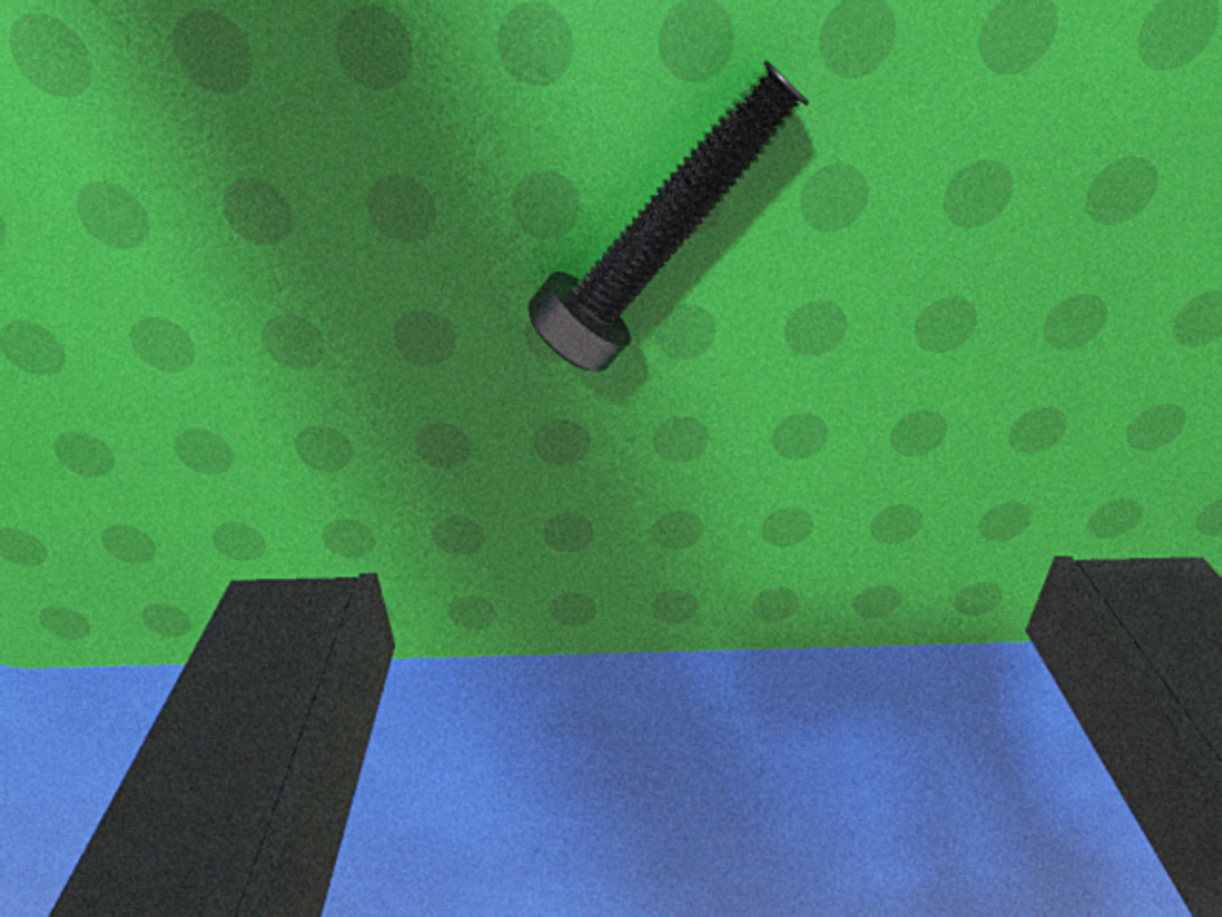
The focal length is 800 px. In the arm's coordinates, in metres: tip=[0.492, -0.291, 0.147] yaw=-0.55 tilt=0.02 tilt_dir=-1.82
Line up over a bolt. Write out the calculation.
Bolt: pixel (657, 230)
Going straight down, the gripper lands at: (654, 249)
Offset right in the picture ≈ 0.001 m
Offset up in the picture ≈ 0.004 m
Picture right, in the arm's axes = (cos(yaw), sin(yaw)) = (cos(-0.55), sin(-0.55)) = (0.853, -0.523)
Picture up, in the arm's axes = (-sin(yaw), cos(yaw)) = (0.523, 0.853)
Move = offset right × picture right + offset up × picture up = 0.001 × (0.853, -0.523) + 0.004 × (0.523, 0.853) = (0.003, 0.003) m
New position = tip + move = (0.492, -0.291) + (0.003, 0.003) = (0.495, -0.288) m
Length of the move = √(0.003² + 0.003²) = 0.004 m
Lined up before the move (within 0.02 m)? 0.004 < 0.02, so yes
